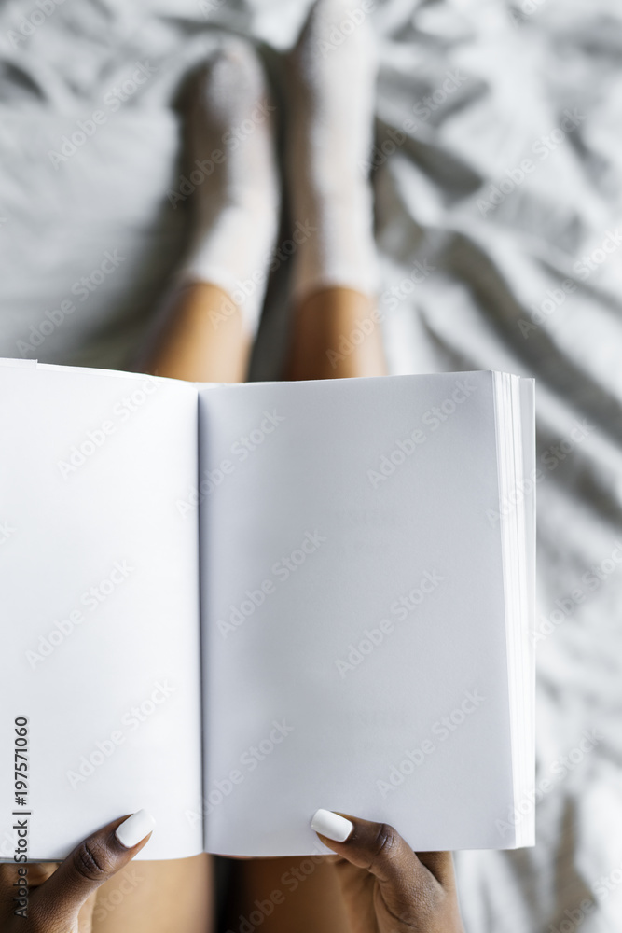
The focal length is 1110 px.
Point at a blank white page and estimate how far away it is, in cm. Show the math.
Pixel: (352, 611)
Edge pixels: (348, 380), (363, 816)
Apparent size = sqrt((363 - 348)^2 + (816 - 380)^2) = 436 px
Physical size ≈ 19.5 cm
Distance from the camera = focal length * physical size / apparent size = 1110 * 19.5 / 436 = 49.6 cm
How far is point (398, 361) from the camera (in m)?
0.643
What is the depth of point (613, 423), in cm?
62.7
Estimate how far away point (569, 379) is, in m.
0.633
